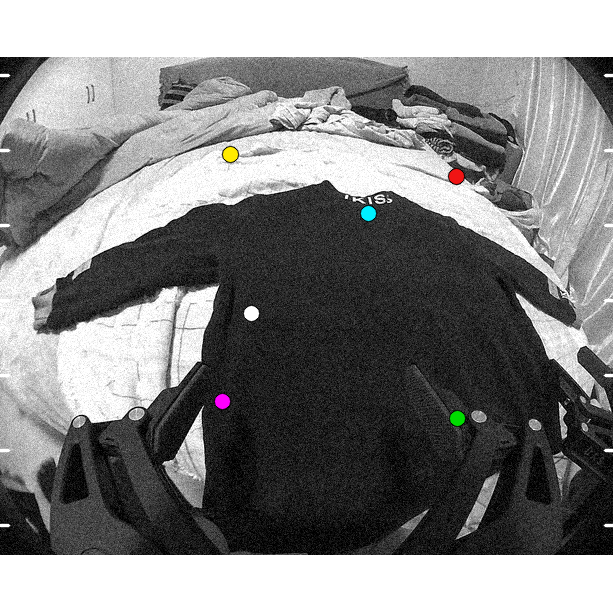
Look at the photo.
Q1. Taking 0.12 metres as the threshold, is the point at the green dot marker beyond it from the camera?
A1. no

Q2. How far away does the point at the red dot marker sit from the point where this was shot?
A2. 0.686 metres.

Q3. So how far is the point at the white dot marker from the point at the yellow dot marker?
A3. approx 0.536 metres

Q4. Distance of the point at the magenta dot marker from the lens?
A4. Depth: 0.154 metres.

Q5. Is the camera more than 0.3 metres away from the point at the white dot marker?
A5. no

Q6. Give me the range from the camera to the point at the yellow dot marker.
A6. Looks like 0.520 metres.

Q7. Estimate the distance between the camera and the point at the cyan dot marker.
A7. Roughly 0.337 metres.

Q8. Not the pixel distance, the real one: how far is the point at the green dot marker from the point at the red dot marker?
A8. I'd say 0.972 metres.

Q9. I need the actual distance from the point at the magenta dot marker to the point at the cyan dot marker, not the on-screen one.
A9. Roughly 0.319 metres.

